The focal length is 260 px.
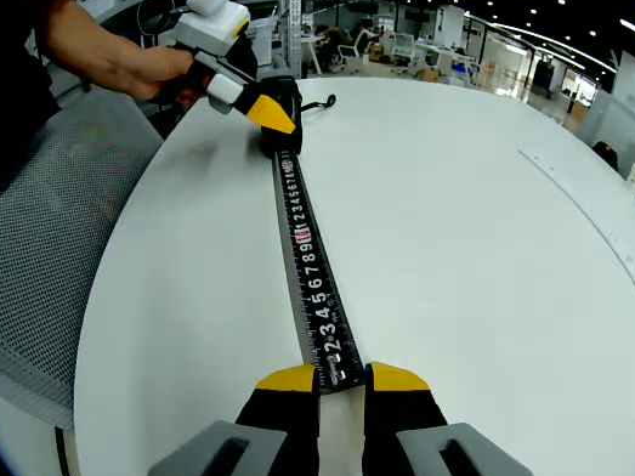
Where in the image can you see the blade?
(306, 262)

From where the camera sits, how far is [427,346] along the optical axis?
12.7 centimetres

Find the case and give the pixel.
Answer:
(288, 94)

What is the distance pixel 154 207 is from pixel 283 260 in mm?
160

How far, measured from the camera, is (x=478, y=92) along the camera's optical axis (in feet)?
1.98

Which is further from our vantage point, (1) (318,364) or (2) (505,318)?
(2) (505,318)

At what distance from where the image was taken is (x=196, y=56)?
0.18 meters

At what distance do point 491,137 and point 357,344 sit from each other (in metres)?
0.41

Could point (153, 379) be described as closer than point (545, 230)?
Yes

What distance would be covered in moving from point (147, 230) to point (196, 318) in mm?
115

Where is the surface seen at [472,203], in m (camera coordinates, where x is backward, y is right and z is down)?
(-0.214, 0.149, -0.034)

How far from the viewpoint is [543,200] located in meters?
0.22

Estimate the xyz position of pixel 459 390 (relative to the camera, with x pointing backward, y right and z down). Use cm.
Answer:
(-10.7, 7.5, 8.5)

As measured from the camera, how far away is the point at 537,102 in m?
3.14

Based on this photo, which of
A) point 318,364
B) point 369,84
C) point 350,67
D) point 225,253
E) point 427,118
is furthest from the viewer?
point 350,67

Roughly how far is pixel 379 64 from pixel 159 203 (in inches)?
186.87

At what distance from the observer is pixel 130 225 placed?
0.686ft

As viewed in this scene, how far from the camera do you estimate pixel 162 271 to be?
16.9 centimetres

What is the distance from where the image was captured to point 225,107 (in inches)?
9.99
